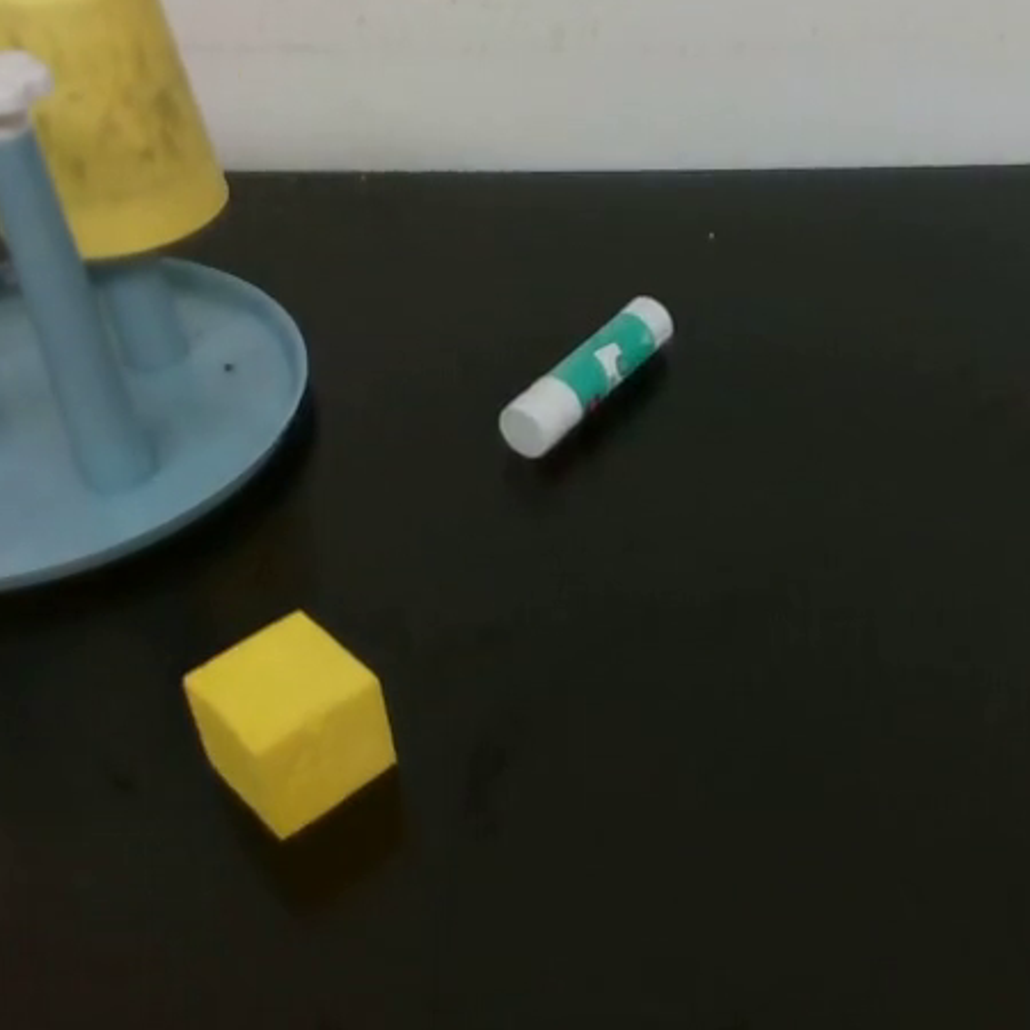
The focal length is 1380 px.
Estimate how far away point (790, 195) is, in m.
0.598
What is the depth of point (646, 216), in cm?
58.3
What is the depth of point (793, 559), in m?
0.421
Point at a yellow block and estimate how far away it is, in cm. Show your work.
Pixel: (289, 710)
Opposite edges: (244, 642), (343, 799)
Span in pixels = sqrt((343 - 244)^2 + (799 - 642)^2) = 186 px
Actual span ≈ 4.7 cm
Distance = focal length * actual span / span in pixels = 1380 * 4.7 / 186 = 34.9 cm
